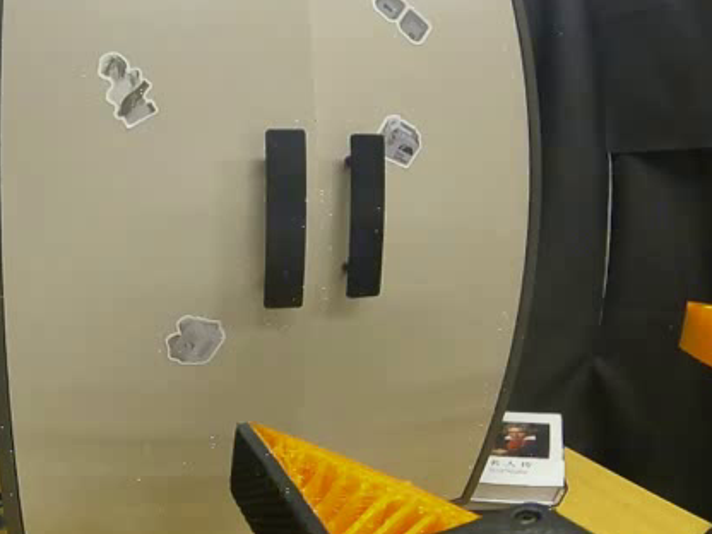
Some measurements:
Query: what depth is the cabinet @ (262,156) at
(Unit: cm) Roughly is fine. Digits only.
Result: 40
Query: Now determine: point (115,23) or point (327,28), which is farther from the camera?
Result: point (327,28)
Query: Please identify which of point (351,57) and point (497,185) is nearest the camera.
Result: point (351,57)
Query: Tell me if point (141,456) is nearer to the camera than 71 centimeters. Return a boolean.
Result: True
